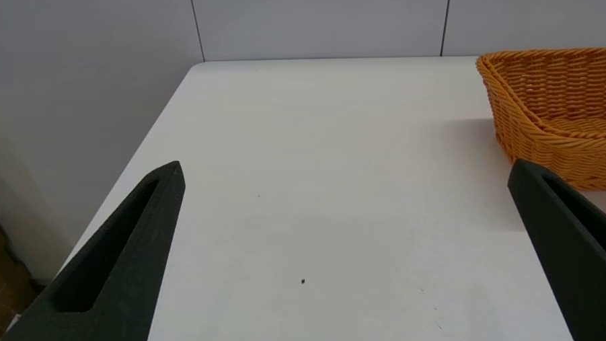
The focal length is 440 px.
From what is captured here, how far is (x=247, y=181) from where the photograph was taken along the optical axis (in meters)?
0.472

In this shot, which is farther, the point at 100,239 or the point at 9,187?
the point at 9,187

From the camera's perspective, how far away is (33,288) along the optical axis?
1.017 m

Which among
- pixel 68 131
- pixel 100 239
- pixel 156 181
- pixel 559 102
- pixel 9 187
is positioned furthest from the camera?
pixel 9 187

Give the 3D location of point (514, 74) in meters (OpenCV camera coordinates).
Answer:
(0.250, -0.112, 0.504)

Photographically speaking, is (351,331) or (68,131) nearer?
(351,331)

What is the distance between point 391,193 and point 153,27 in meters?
0.465

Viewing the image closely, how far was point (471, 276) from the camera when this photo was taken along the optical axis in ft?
1.169

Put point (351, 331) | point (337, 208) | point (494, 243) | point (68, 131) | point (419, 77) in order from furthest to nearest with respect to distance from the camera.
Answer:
point (68, 131) > point (419, 77) > point (337, 208) > point (494, 243) > point (351, 331)

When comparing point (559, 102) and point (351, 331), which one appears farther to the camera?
point (559, 102)

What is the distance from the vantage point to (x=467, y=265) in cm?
36.6

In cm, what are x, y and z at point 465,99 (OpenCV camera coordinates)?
(22.7, -9.9, 59.9)

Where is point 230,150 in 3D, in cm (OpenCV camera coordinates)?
(-8.5, -2.2, 52.1)

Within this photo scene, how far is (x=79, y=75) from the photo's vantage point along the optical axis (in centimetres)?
73.0

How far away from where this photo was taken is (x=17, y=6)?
2.184 ft

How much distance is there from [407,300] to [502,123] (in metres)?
0.235

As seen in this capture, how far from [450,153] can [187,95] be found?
37.4cm

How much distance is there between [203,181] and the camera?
475 mm

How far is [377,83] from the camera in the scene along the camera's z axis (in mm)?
645

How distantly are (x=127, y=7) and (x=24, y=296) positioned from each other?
0.726 metres

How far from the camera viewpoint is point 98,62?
0.718 m

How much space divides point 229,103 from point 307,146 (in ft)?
0.510

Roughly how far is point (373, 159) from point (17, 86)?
61.9 cm
